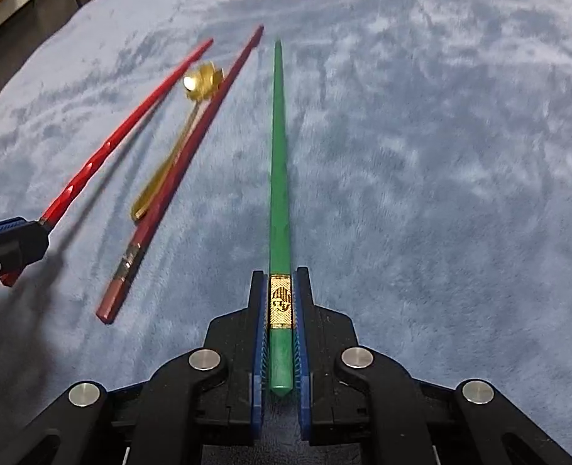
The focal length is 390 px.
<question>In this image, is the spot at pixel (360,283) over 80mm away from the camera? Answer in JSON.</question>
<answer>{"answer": true}</answer>
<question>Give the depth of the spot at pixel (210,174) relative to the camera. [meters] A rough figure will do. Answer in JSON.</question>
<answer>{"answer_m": 0.20}</answer>
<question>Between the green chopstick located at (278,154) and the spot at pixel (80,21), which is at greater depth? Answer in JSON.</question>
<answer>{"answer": "spot at pixel (80,21)"}</answer>
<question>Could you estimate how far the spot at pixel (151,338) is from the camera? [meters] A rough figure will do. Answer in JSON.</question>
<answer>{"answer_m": 0.15}</answer>
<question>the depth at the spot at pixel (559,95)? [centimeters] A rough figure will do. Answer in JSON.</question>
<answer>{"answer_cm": 19}</answer>
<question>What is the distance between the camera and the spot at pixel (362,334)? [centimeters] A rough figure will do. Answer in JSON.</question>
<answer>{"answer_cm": 14}</answer>
